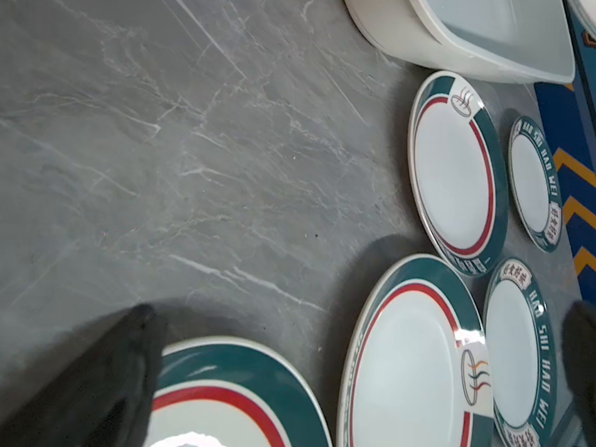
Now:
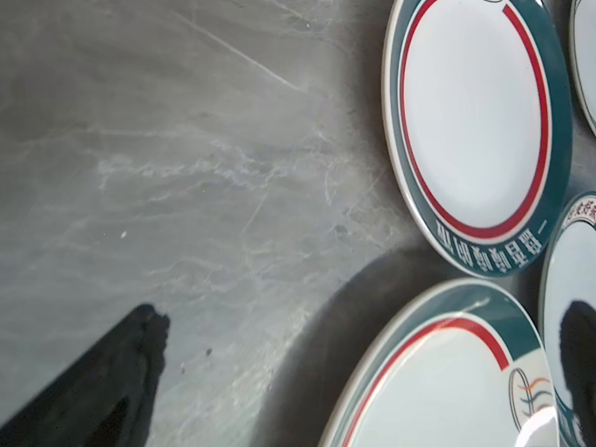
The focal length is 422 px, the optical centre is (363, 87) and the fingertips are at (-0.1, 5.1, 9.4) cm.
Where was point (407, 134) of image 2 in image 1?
[416, 169]
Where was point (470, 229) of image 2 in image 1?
[444, 241]
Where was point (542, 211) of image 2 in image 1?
[486, 252]
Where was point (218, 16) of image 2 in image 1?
[339, 75]
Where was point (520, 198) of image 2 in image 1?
[474, 240]
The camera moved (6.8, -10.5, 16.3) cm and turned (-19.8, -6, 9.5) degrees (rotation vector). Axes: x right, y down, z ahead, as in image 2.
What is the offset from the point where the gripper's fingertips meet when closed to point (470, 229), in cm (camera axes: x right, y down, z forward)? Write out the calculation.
In image 1: (444, 241)
Lens distortion: small
With the camera's turn undone = (444, 241) rotated by (19.8, 6, -9.5) degrees = (497, 73)
Parallax in y = 73 - 229 = -156 px
Pixels from centre = 73 - 87 = -14 px
Depth = (focal length * move down - pixels from centre * move ahead) / parallax = (422 * (-10.5) - (-14) * 16.3) / (-156) = (-4431 - (-228.2)) / (-156) = -4202.8 / (-156) = 26.9 cm
Right of the camera ≈ 6.8 cm
Down from the camera ≈ 8.5 cm
Offset = (right, down, depth) - fingertips = (6.8, 8.5, 26.9) - (-0.1, 5.1, 9.4) = (6.9, 3.4, 17.5) cm
Is that point where the fingertips would close? no
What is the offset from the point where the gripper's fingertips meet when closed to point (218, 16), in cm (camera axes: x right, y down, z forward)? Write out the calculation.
In image 1: (339, 75)
Lens distortion: small
With the camera's turn undone = (339, 75) rotated by (19.8, 6, -9.5) degrees = (369, -77)
Parallax in x = 369 - 218 = 151 px
Pixels from centre = 369 - 363 = 6 px
Depth = (focal length * move right - pixels from centre * move ahead) / parallax = (422 * 6.8 - 6 * 16.3) / 151 = (2869.6 - 97.8) / 151 = 2771.8 / 151 = 18.4 cm
Right of the camera ≈ -6.3 cm
Down from the camera ≈ -2.9 cm
Offset = (right, down, depth) - fingertips = (-6.3, -2.9, 18.4) - (-0.1, 5.1, 9.4) = (-6.2, -8.0, 9.0) cm
Is that point where the fingertips would close? no
